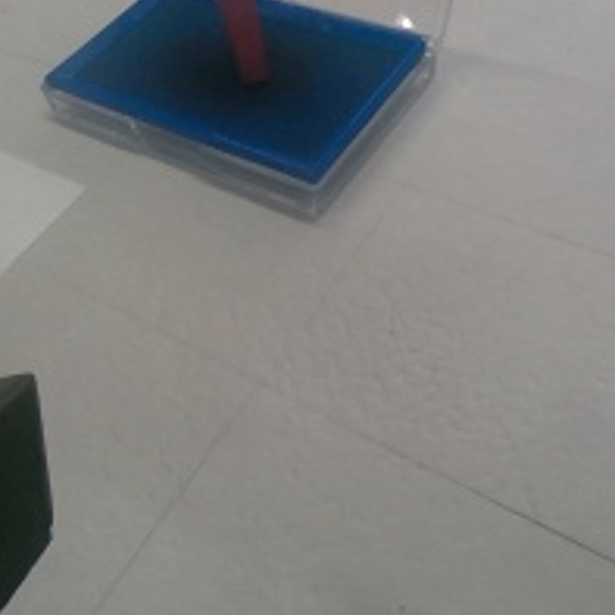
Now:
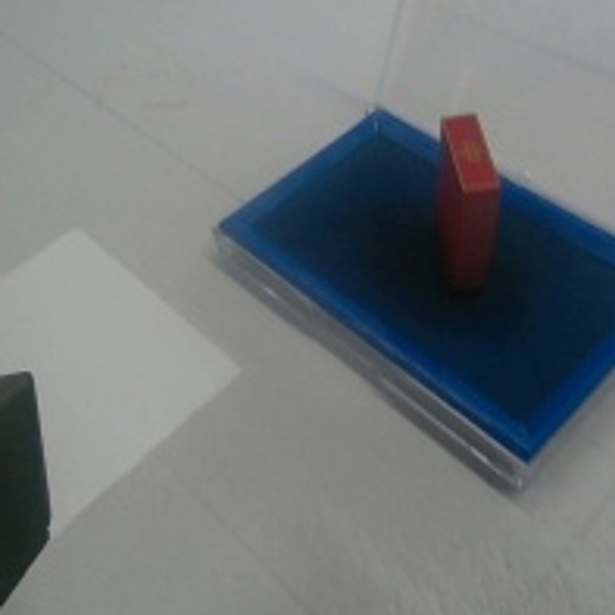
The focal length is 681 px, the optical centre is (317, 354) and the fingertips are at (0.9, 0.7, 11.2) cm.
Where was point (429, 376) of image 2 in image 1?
[234, 143]
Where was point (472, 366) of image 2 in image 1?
[266, 131]
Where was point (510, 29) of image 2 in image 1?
out of view
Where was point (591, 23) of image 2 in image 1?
out of view
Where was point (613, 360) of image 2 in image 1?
[377, 105]
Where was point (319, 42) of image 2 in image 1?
out of view
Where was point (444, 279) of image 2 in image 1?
[237, 79]
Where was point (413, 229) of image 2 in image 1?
[209, 50]
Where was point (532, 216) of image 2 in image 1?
[298, 23]
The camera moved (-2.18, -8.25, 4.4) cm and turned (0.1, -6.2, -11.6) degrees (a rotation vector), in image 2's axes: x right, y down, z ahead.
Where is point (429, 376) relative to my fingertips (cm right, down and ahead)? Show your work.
In image 1: (234, 143)
Lens distortion: small
Corrected for the turn = (234, 143) rotated by (-0.1, 6.2, 11.6) degrees = (351, 140)
Shift in y = 140 - 376 = -236 px
Pixels from centre = 140 - 354 = -214 px
Depth = (focal length · move down - pixels from centre · move ahead) / shift = (681 · (-8.25) - (-214) · 4.4) / (-236) = (-5618.25 - (-941.6)) / (-236) = -4676.65 / (-236) = 19.8 cm
Right of the camera = (x - centre x) · depth / focal length = (429 - 317) · 19.8 / 681 = 3.3 cm
Down from the camera = (y - centre y) · depth / focal length = (376 - 354) · 19.8 / 681 = 0.6 cm
Offset = (right, down, depth) - fingertips = (3.3, 0.6, 19.8) - (0.9, 0.7, 11.2) = (2.4, -0.1, 8.6) cm
Is that point where the fingertips would close? no
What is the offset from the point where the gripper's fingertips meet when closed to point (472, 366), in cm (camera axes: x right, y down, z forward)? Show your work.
In image 1: (266, 131)
Lens distortion: small
Corrected for the turn = (266, 131) rotated by (-0.1, 6.2, 11.6) degrees = (385, 134)
Shift in y = 134 - 366 = -232 px
Pixels from centre = 134 - 354 = -220 px
Depth = (focal length · move down - pixels from centre · move ahead) / shift = (681 · (-8.25) - (-220) · 4.4) / (-232) = (-5618.25 - (-968)) / (-232) = -4650.25 / (-232) = 20.0 cm
Right of the camera = (x - centre x) · depth / focal length = (472 - 317) · 20.0 / 681 = 4.6 cm
Down from the camera = (y - centre y) · depth / focal length = (366 - 354) · 20.0 / 681 = 0.4 cm
Offset = (right, down, depth) - fingertips = (4.6, 0.4, 20.0) - (0.9, 0.7, 11.2) = (3.7, -0.3, 8.8) cm
Is that point where the fingertips would close? no
